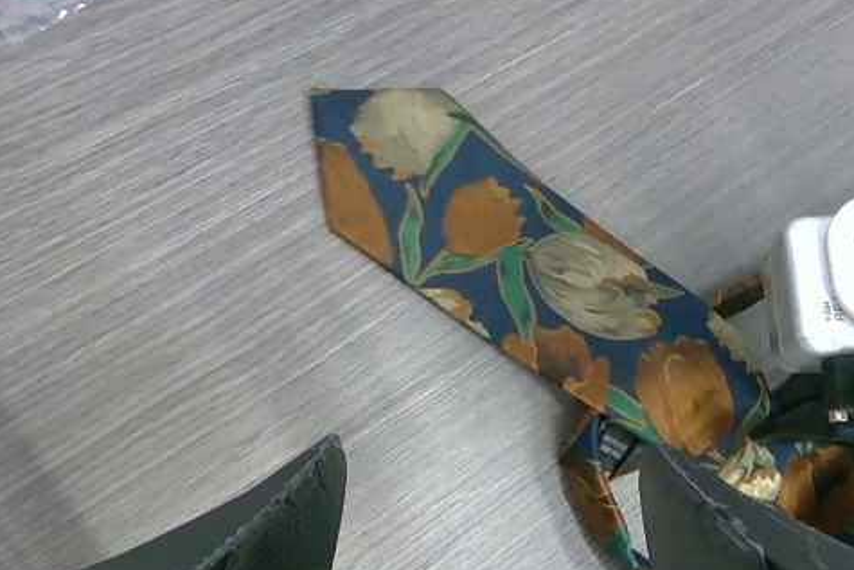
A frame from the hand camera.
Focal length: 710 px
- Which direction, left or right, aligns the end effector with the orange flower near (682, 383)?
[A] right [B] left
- [A] right
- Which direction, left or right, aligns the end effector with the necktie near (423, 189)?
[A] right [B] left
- [B] left
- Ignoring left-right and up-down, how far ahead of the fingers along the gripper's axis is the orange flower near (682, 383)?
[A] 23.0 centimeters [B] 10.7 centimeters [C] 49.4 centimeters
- [B] 10.7 centimeters
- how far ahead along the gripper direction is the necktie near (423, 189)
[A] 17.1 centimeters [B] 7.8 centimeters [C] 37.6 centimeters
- [A] 17.1 centimeters
